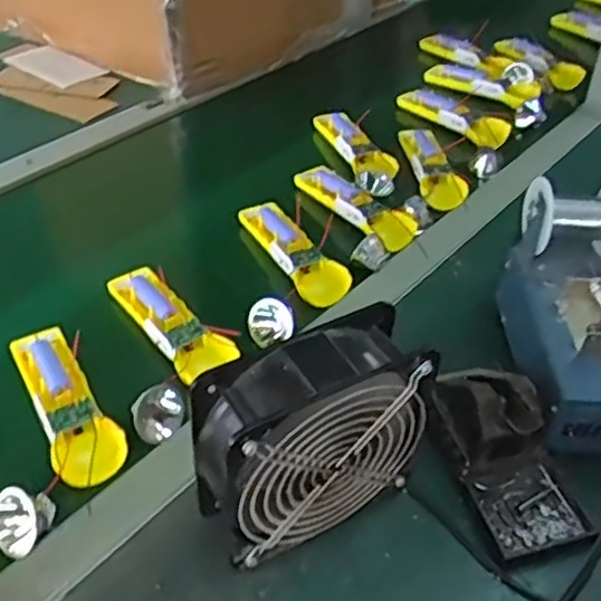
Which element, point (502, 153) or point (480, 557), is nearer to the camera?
point (480, 557)

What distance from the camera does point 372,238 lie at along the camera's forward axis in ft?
2.217

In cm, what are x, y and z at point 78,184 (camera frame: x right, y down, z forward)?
(-30.7, -16.0, 99.9)

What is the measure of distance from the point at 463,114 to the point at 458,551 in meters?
0.485

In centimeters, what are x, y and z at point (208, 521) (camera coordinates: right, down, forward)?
(-6.3, 15.0, 50.0)

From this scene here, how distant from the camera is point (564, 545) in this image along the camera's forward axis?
48.7cm

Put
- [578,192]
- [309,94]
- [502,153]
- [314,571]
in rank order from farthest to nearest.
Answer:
[309,94], [502,153], [578,192], [314,571]

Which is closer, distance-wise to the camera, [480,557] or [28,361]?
[480,557]

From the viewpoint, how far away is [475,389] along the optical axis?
0.516 metres

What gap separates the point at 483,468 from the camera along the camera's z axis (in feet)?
1.733

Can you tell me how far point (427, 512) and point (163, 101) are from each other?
0.582 metres

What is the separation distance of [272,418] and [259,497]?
0.073 m

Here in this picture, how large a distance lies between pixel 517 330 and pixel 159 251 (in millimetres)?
575

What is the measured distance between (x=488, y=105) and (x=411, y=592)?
573 mm

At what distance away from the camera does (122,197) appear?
995mm

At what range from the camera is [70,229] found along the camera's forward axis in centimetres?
103.0

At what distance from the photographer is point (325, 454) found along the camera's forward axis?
0.441m

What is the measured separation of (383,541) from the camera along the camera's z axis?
19.71 inches

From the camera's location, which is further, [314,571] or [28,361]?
[28,361]

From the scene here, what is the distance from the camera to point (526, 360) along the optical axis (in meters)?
0.564

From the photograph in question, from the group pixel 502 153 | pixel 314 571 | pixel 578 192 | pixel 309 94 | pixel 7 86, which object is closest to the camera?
pixel 314 571

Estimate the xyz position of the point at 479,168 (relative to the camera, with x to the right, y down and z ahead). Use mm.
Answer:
(194, -143, 783)

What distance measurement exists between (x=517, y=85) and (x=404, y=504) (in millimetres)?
504
